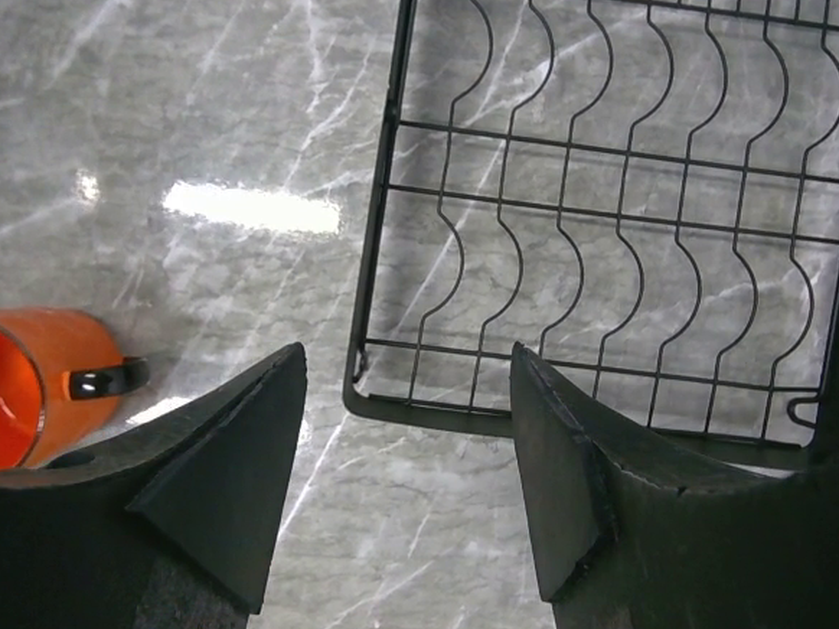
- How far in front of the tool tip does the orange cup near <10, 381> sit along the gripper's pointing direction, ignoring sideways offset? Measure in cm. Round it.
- Something like 9 centimeters.
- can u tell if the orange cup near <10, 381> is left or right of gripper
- Left, I think.
